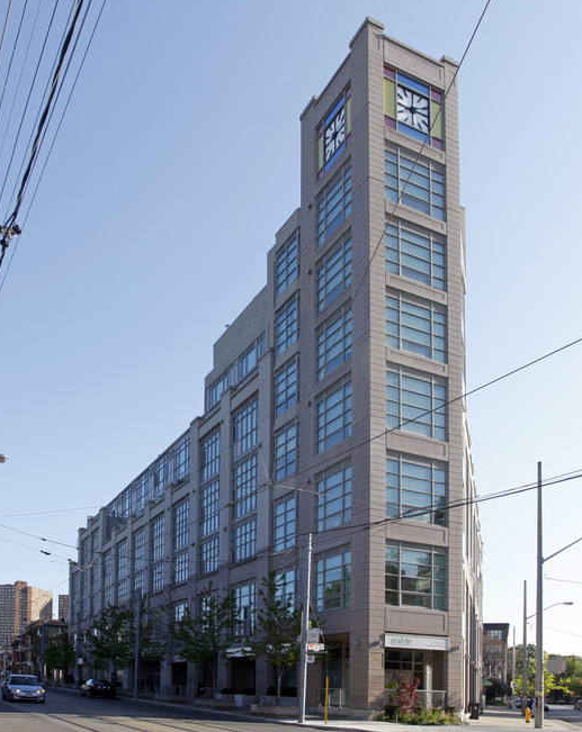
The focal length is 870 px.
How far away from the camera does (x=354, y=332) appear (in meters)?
46.5

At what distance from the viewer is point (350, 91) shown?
50903 millimetres

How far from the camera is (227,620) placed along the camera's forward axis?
56179 mm

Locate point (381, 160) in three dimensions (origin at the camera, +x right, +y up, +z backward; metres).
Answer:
(4.93, 11.27, -47.45)

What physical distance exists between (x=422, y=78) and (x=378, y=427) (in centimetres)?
2161

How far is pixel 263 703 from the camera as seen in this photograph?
156 feet

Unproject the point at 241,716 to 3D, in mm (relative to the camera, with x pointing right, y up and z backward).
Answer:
(-2354, -16702, -41636)

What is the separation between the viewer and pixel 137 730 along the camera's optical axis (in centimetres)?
2758

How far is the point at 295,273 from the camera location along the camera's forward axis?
5684 centimetres

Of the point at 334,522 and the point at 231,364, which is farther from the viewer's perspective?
the point at 231,364

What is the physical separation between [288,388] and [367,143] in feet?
53.6

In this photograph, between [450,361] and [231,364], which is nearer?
[450,361]

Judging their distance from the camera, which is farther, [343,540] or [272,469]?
[272,469]

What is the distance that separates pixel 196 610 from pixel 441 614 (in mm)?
31769

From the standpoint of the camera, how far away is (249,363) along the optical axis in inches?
2582

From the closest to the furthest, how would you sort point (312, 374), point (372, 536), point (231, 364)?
1. point (372, 536)
2. point (312, 374)
3. point (231, 364)

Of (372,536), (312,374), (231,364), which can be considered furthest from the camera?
(231,364)

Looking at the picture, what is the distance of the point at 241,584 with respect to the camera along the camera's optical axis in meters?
60.0

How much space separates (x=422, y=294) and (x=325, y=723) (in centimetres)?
2299

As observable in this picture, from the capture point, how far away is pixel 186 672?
248ft

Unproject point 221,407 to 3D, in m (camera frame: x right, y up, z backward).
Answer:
(-5.53, -3.30, -69.16)

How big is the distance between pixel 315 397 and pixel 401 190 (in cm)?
1274

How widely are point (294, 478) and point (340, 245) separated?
46.3 ft
